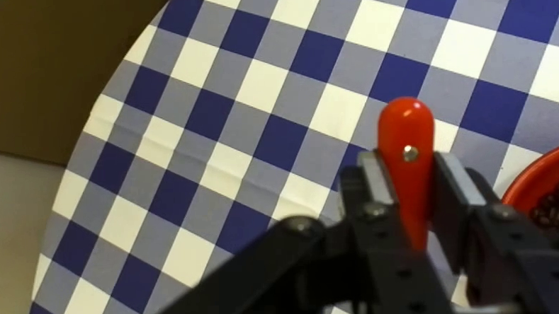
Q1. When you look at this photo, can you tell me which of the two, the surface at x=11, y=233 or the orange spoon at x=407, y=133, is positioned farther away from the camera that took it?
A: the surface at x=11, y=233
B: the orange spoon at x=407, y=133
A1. A

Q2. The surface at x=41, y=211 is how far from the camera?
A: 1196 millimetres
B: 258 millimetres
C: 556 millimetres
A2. A

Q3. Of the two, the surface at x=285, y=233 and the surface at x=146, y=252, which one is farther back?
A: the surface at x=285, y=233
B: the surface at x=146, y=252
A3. B

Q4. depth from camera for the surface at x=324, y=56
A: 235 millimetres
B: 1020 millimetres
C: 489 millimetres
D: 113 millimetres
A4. C

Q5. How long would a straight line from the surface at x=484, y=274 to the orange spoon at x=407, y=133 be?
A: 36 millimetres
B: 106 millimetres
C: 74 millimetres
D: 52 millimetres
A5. D

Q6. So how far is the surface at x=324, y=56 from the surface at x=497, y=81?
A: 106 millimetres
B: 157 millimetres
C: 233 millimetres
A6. B

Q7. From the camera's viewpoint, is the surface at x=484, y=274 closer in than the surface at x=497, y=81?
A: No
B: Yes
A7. B

